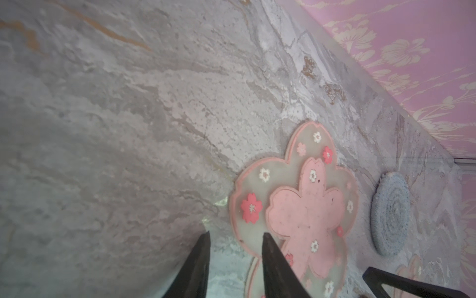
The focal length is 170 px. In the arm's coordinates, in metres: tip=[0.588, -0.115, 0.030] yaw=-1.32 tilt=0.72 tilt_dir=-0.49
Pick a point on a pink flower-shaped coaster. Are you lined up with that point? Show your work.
Pink flower-shaped coaster: at (295, 197)
Going straight down, the gripper lands at: (224, 233)
Offset right in the picture ≈ 0.063 m
Offset up in the picture ≈ 0.014 m
Picture right, in the arm's axes = (cos(yaw), sin(yaw)) = (cos(-1.32), sin(-1.32)) = (0.248, -0.969)
Picture up, in the arm's axes = (-sin(yaw), cos(yaw)) = (0.969, 0.248)
Move = offset right * picture right + offset up * picture up = 0.063 * (0.248, -0.969) + 0.014 * (0.969, 0.248) = (0.029, -0.058) m
Goal = tip + move = (0.588, -0.115) + (0.029, -0.058) = (0.617, -0.173) m
Length of the move = sqrt(0.029^2 + (-0.058)^2) = 0.065 m
Lined up (within 0.02 m)? 0.065 >= 0.02, so no
